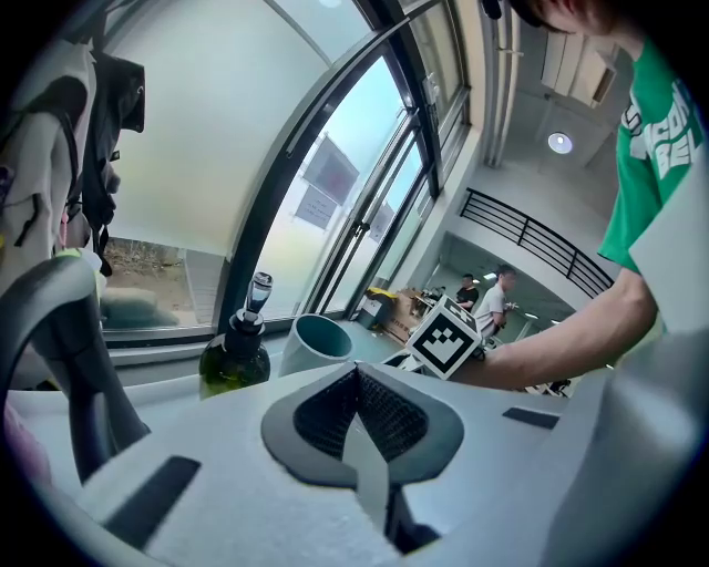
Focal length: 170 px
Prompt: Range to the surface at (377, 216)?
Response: Approximately 166 cm.

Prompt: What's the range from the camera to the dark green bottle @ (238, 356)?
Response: About 10 cm from the camera.

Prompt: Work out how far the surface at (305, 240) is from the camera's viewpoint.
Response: That's 116 cm.

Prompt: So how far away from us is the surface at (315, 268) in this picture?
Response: That's 142 cm.

